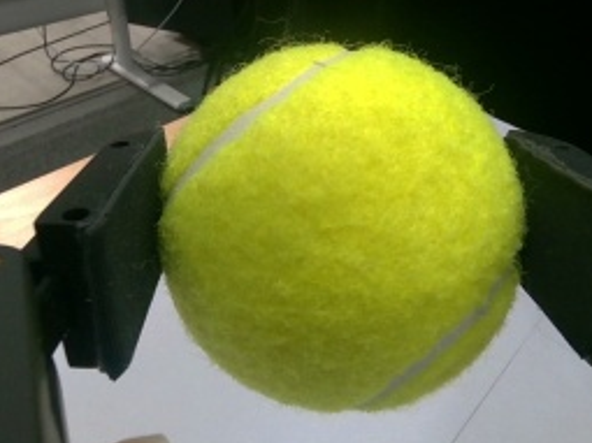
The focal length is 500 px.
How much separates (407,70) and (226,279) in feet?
0.16

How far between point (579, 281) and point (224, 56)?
2.08 m

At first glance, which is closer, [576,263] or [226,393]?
[576,263]

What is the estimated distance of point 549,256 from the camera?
94 millimetres

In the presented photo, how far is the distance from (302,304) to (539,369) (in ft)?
0.95

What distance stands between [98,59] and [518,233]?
221.4 cm

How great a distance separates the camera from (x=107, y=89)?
1.88 metres

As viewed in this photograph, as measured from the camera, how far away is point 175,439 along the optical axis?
268 millimetres

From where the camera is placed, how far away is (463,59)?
1235mm

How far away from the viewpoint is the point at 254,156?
0.08 metres

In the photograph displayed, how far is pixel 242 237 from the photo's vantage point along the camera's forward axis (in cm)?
8.4

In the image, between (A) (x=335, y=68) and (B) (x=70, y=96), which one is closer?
(A) (x=335, y=68)

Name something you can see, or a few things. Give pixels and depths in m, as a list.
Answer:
- tennis ball [342, 221]: 0.080 m

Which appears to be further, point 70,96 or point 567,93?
point 70,96

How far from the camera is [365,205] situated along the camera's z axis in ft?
0.26

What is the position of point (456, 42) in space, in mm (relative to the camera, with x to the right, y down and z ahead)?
(399, -445, 1233)

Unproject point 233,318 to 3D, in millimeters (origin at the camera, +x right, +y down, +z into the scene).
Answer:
(-11, 17, 89)

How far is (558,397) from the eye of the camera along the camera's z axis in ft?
1.00
